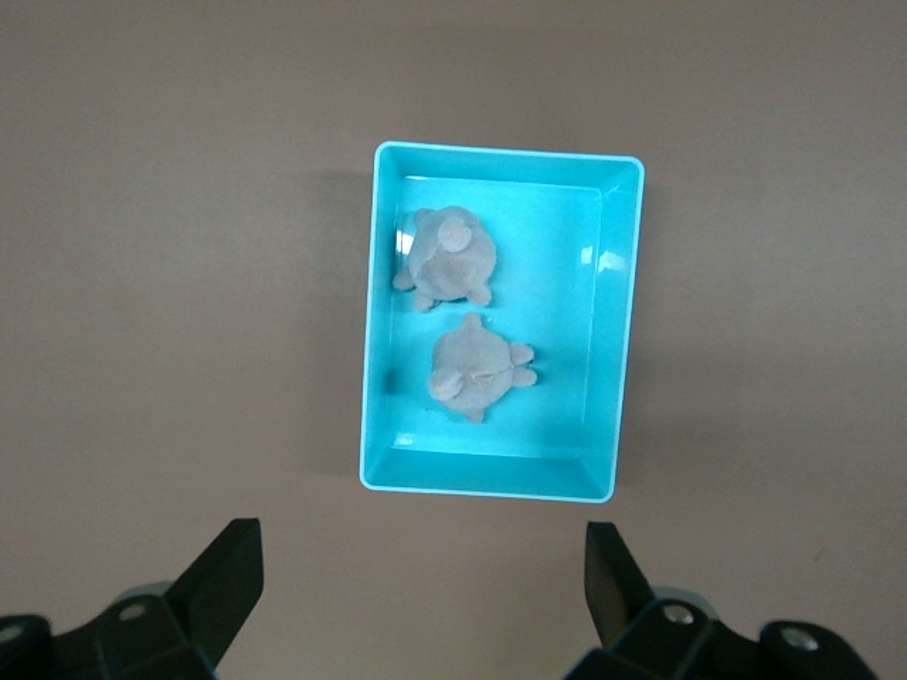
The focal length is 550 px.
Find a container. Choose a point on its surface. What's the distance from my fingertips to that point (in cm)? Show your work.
Where the fingertips would meet: at (423, 553), depth ~ 16.4 cm
Container: at (612, 325), depth ~ 54.0 cm
Forward = object depth - fingertip depth = 54.0 - 16.4 = 37.6 cm
Right of the fingertips ~ 16.3 cm
Down from the fingertips ~ -8.3 cm
Straight-line distance = sqrt(forward**2 + right**2 + down**2) = sqrt(37.6**2 + 16.3**2 + (-8.3)**2) = 41.8 cm
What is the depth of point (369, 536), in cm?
63.0
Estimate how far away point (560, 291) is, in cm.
60.3
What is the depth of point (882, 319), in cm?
60.5
